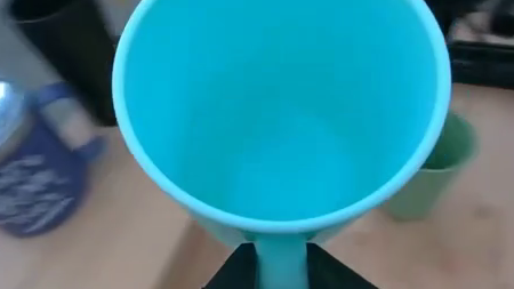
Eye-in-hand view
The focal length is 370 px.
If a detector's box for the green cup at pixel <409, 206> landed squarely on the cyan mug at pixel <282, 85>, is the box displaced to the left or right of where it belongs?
left
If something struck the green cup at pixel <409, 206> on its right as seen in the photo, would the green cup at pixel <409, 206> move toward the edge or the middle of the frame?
the middle
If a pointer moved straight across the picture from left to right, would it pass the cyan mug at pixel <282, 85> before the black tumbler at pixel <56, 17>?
no
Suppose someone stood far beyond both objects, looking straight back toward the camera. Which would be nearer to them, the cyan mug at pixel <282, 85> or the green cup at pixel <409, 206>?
the green cup
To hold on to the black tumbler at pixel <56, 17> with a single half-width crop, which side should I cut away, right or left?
right
